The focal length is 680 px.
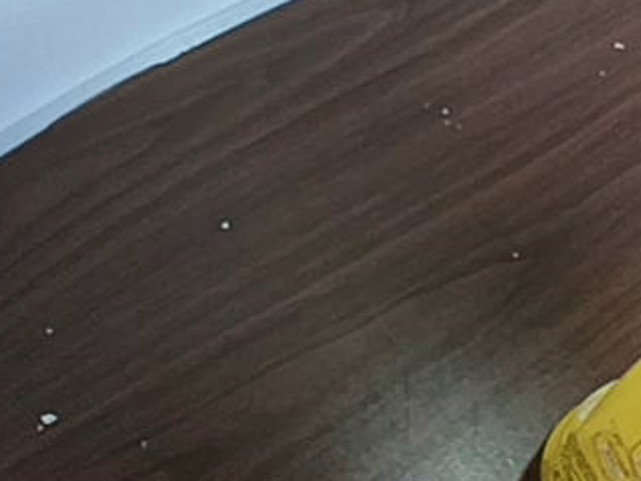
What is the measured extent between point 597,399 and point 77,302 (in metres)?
0.262

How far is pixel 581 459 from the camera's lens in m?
0.222

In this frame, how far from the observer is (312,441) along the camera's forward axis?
11.99 inches

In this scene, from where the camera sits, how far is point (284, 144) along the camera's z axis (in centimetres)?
38.8

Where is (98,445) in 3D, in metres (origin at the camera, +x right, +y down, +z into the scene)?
(-0.110, 0.098, 0.311)

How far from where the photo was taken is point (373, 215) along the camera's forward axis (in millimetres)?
361

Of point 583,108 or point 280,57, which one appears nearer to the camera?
point 583,108

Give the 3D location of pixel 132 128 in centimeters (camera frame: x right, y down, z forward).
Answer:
(-11.6, -6.8, 40.4)

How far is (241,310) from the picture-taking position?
34.0 cm

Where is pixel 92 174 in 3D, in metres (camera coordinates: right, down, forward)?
(-0.136, -0.039, 0.390)

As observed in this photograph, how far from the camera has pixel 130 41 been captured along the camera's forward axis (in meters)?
0.432

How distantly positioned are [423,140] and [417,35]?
8.7cm

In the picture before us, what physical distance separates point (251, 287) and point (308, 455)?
3.57 inches

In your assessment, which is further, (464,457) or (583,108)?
(583,108)

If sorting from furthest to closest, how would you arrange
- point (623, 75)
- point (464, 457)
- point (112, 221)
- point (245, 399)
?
point (623, 75) → point (112, 221) → point (245, 399) → point (464, 457)

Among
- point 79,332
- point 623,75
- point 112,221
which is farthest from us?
point 623,75

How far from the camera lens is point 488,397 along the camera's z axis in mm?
307

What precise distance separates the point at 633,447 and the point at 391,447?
5.36 inches

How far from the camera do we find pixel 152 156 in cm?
39.2

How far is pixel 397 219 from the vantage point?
14.09 inches

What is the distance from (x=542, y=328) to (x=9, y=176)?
32.5 centimetres

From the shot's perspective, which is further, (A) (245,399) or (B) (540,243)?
(B) (540,243)

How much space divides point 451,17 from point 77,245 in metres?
0.276
